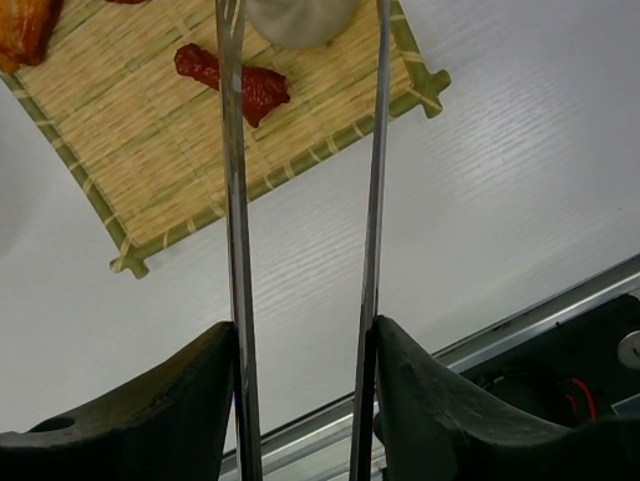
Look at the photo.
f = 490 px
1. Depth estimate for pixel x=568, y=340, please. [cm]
32.6
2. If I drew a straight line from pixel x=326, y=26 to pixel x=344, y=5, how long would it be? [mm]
12
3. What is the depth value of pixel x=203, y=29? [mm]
269
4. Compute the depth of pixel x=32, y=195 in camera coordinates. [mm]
319
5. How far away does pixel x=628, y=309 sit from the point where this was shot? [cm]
30.7
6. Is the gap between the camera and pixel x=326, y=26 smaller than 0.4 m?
Yes
